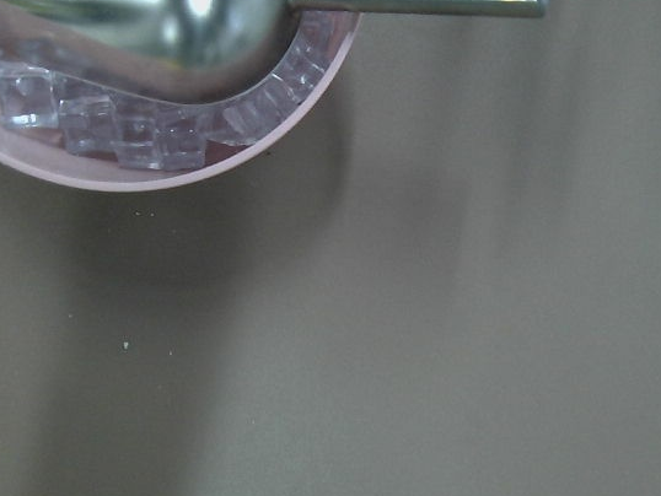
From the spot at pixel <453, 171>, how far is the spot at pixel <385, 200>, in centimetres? 4
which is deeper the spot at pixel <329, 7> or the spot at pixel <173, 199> spot at pixel <173, 199>
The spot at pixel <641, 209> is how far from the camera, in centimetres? 33
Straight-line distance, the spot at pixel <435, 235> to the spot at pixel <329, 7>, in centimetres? 15
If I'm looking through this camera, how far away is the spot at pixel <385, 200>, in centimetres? 33
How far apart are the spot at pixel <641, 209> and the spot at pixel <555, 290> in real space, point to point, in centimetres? 7
